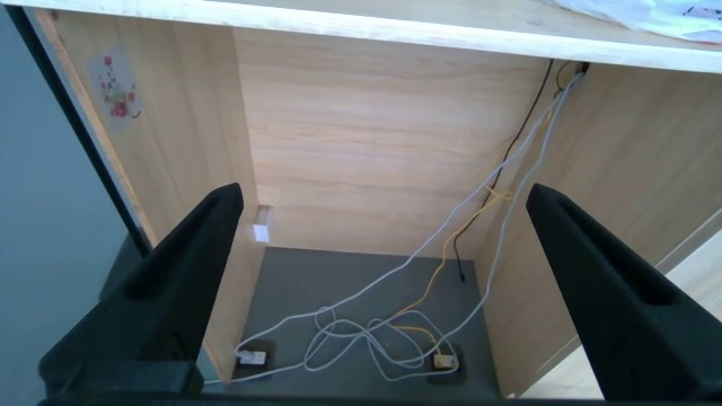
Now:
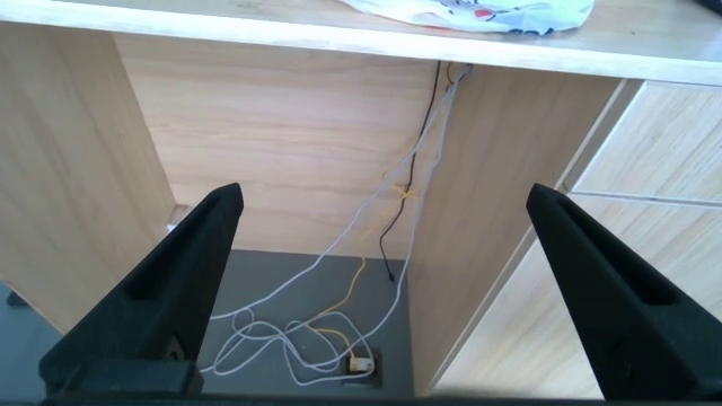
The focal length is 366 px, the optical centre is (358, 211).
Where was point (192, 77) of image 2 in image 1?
[303, 82]
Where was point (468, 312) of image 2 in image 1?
hidden
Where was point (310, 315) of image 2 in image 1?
[391, 313]
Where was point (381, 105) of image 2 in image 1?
[484, 110]
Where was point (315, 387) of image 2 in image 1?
[403, 382]
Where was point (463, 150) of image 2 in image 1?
[572, 154]
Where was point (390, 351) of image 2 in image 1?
[470, 348]
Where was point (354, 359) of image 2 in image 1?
[439, 356]
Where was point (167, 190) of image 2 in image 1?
[254, 190]
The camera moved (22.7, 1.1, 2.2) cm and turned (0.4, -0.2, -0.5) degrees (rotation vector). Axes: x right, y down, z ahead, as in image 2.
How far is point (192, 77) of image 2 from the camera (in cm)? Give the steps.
Same point in image 1: (303, 82)
Lens distortion: small
Without the rotation = (303, 82) rotated by (-0.4, 0.2, 0.5) degrees = (306, 84)
Shift in x = 306 − 192 = 114 px
Pixels from centre = 306 − 358 = -52 px
Depth = (focal length × move right − pixels from centre × move ahead) ÷ shift = (366 × 22.7 − (-52) × 2.2) ÷ 114 = (8308.2 − (-114.4)) ÷ 114 = 8422.6 ÷ 114 = 73.9 cm
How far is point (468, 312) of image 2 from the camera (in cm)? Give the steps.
Same point in image 1: hidden, so can't triangulate
Depth by eye ≈ 63.0 cm
